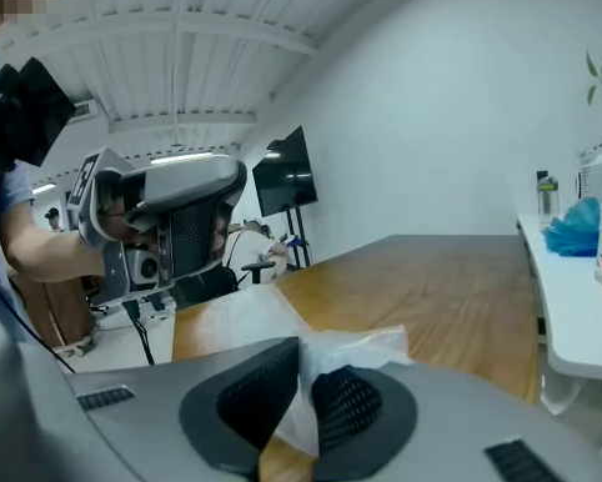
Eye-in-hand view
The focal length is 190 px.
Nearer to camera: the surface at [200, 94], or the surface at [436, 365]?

The surface at [436, 365].

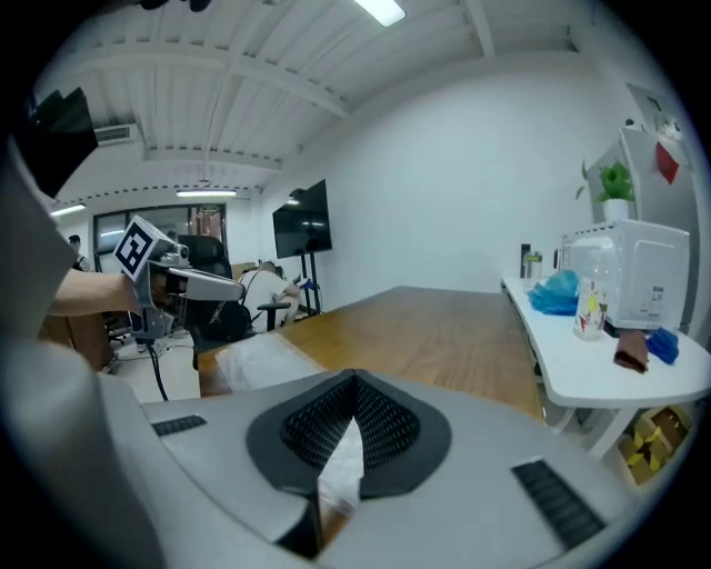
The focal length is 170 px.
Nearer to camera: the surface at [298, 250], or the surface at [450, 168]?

The surface at [450, 168].

